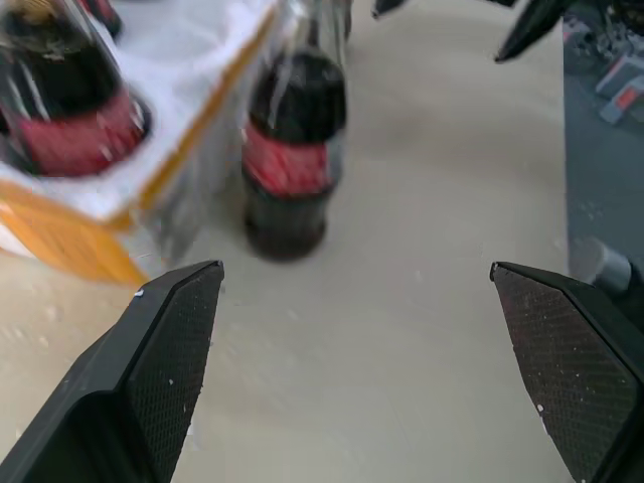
The image puts point [167, 233] at a depth of 8.3 inches.
The z-distance from the camera to point [521, 28] is 7.6 inches.
The straight-line distance between point [313, 103] and point [167, 233] is 4.1 inches.
Point [313, 103] appears at a camera distance of 6.5 inches.
The distance between the camera and point [590, 411] comes out to 2.6 inches.
Point [32, 134] is at a depth of 6.1 inches.
